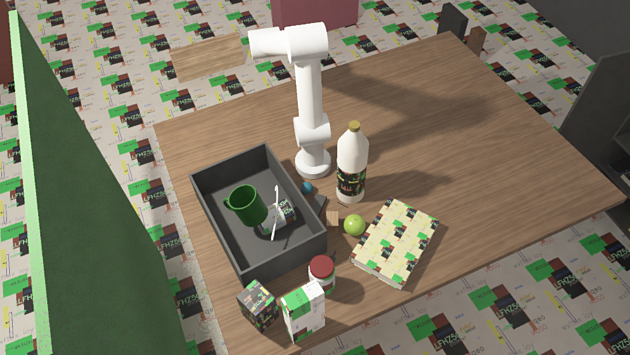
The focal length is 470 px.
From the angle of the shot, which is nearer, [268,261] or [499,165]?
[268,261]

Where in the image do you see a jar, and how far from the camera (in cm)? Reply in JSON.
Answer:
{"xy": [323, 272], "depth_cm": 120.0}

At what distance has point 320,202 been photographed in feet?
4.77

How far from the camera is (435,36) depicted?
78.02 inches

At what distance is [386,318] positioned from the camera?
2.12 m

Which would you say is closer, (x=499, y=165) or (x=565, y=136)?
(x=499, y=165)

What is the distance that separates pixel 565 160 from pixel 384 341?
1.06 metres

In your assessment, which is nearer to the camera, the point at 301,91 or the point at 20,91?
the point at 20,91

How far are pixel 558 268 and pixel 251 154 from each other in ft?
5.42

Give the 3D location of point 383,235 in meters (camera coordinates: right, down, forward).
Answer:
(0.199, 0.168, 1.356)

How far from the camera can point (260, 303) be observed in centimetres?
114.8

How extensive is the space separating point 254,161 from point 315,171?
0.20 metres

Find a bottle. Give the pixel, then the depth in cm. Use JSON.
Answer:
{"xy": [351, 164], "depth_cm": 131.5}

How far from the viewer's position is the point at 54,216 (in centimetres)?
93.0

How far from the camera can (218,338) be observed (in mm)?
2076

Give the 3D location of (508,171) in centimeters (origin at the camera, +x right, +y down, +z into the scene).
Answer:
(63.4, -2.0, 153.4)

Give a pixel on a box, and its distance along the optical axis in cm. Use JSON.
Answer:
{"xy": [258, 306], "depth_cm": 114.4}

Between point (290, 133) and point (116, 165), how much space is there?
1486 mm

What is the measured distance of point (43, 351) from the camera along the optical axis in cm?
69.4

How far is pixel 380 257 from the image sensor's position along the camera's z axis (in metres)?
1.31
